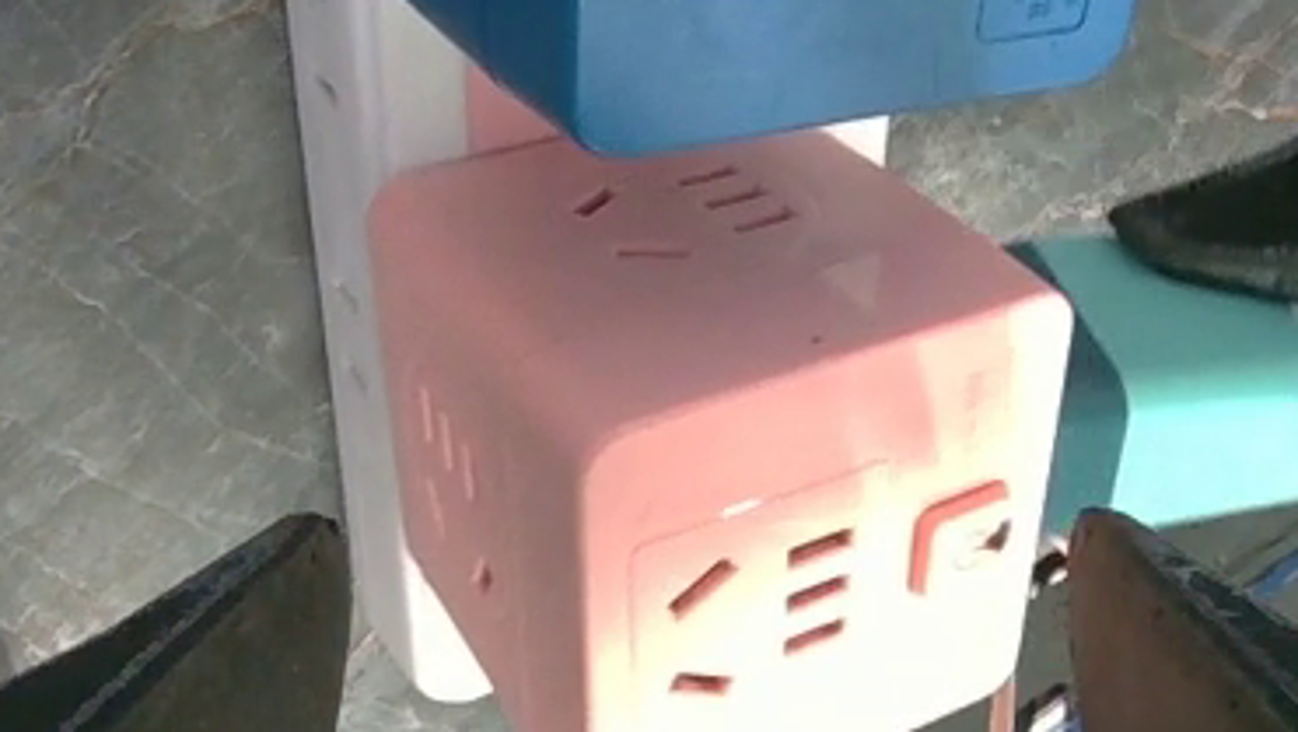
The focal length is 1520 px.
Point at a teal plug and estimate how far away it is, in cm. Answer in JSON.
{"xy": [1194, 415], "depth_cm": 19.6}
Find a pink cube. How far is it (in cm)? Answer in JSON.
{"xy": [722, 355], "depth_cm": 14.4}
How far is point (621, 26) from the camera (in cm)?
11.2
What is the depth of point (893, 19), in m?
0.126
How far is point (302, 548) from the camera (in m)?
0.129
